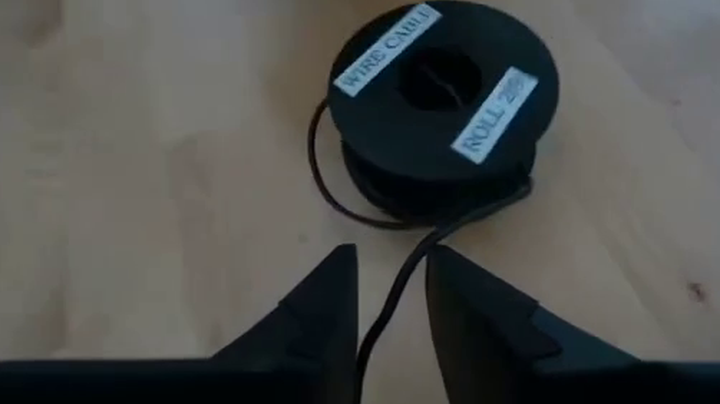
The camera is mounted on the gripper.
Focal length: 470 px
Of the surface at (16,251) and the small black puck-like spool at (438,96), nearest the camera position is the small black puck-like spool at (438,96).
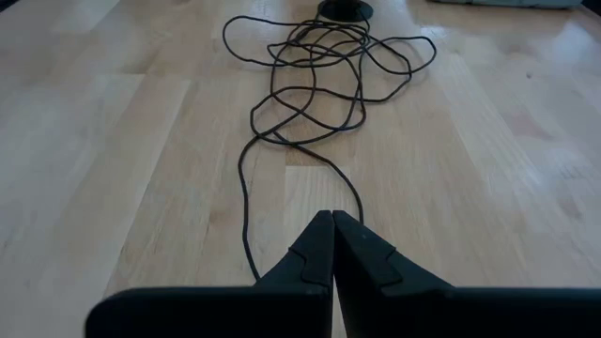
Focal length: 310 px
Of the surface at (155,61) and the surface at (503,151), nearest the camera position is the surface at (503,151).
